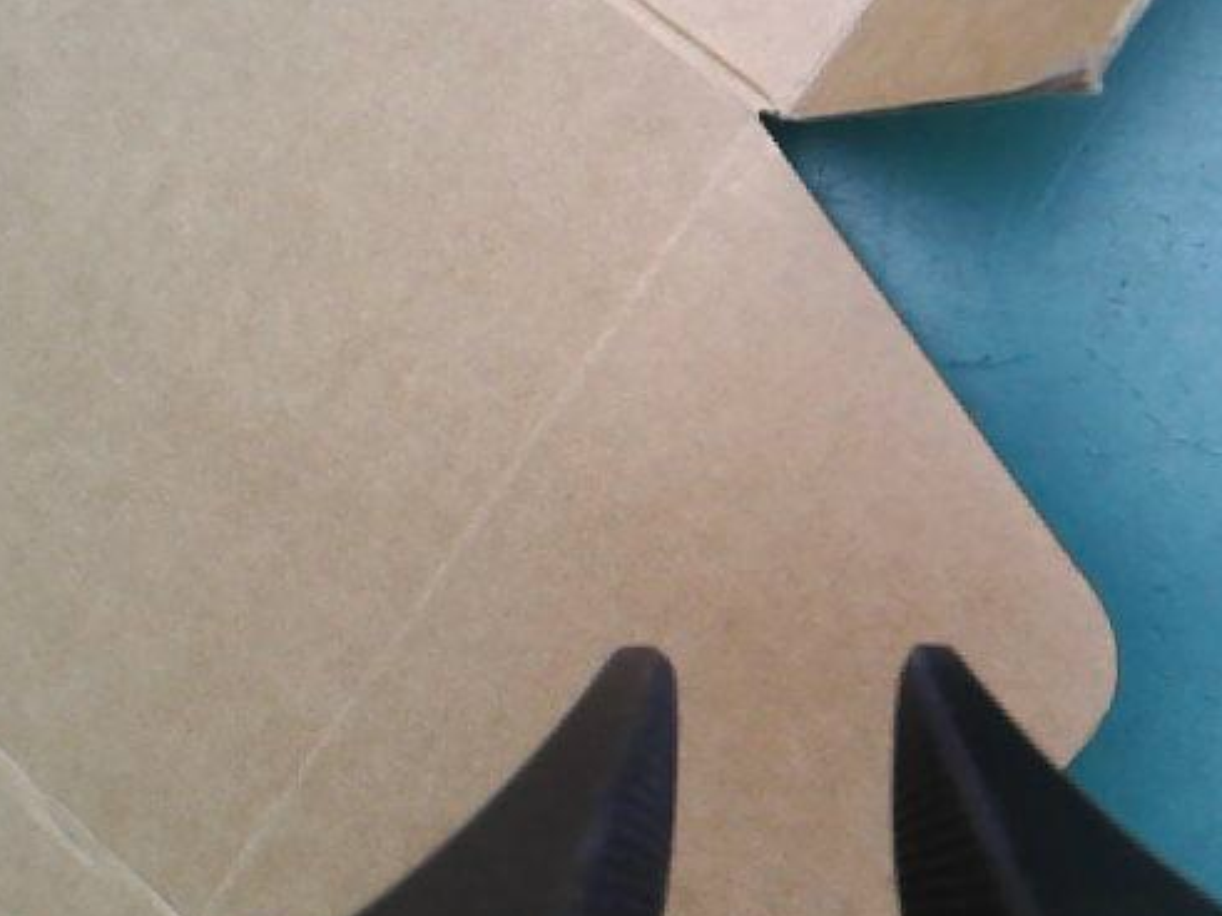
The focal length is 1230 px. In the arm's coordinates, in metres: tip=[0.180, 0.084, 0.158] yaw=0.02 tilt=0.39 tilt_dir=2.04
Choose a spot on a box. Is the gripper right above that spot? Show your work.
Box: at (347, 322)
Spot straight below the gripper: (854, 609)
Offset right in the picture ~ -0.088 m
Offset up in the picture ~ 0.046 m
Picture right, in the arm's axes = (cos(yaw), sin(yaw)) = (cos(0.02), sin(0.02)) = (1.000, 0.020)
Picture up, in the arm's axes = (-sin(yaw), cos(yaw)) = (-0.020, 1.000)
Move = offset right * picture right + offset up * picture up = -0.088 * (1.000, 0.020) + 0.046 * (-0.020, 1.000) = (-0.089, 0.044) m
Goal = tip + move = (0.180, 0.084) + (-0.089, 0.044) = (0.091, 0.128) m
Length of the move = sqrt((-0.089)**2 + 0.044**2) = 0.099 m
Lined up (within 0.02 m)? 0.099 >= 0.02, so no
